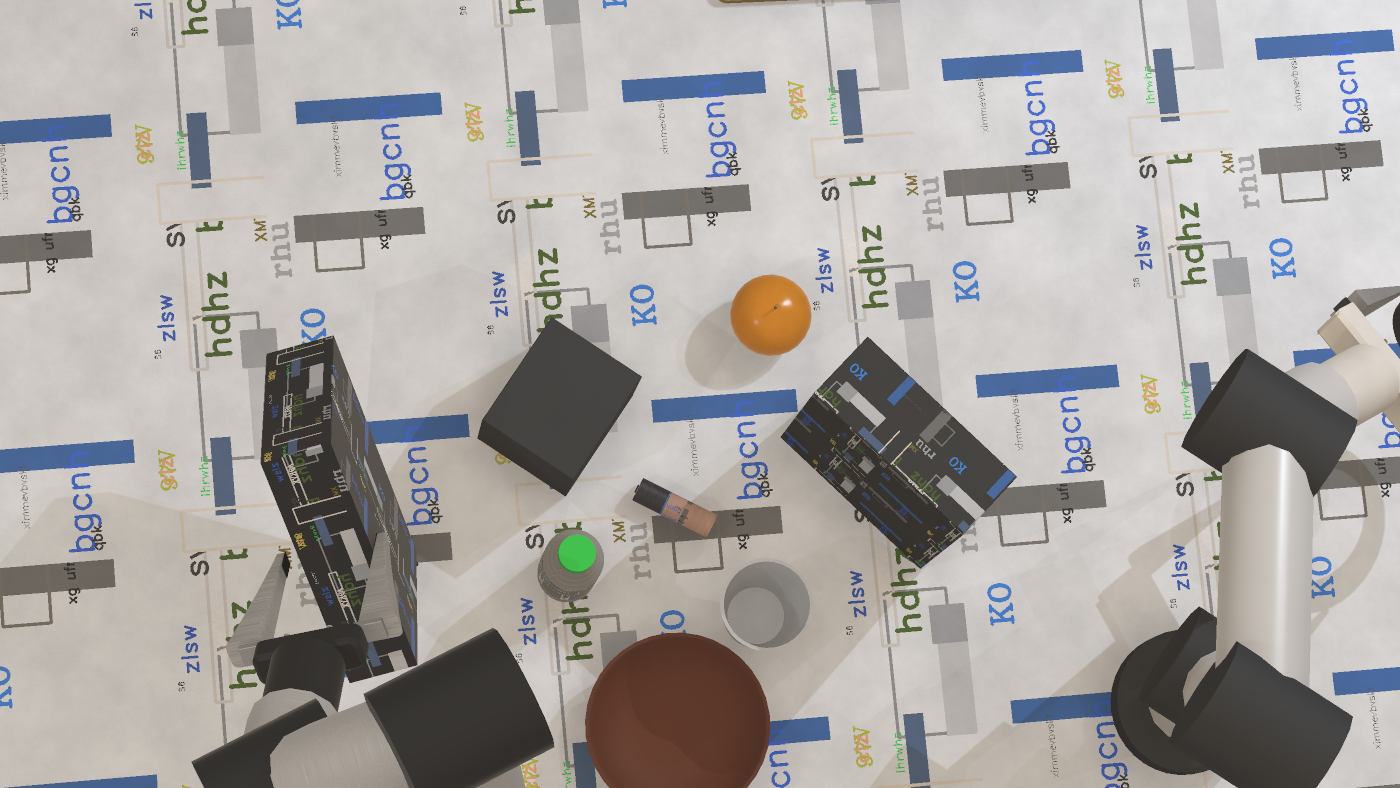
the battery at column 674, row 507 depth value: 3.13m
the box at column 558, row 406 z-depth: 3.06m
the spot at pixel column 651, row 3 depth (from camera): 3.23m
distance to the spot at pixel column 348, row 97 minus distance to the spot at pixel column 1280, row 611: 0.43m
